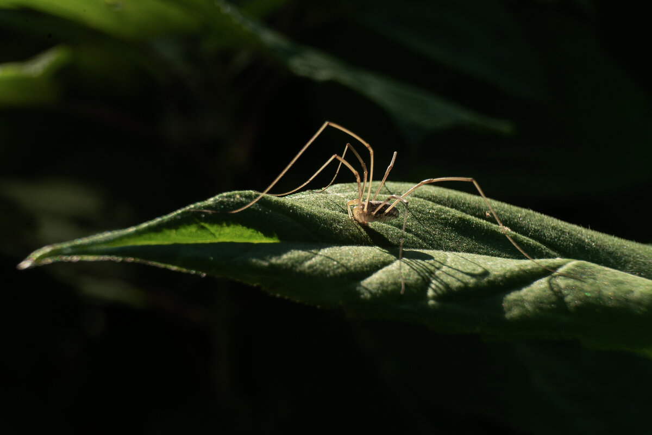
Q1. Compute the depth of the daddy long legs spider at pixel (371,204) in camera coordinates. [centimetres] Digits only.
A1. 8.4

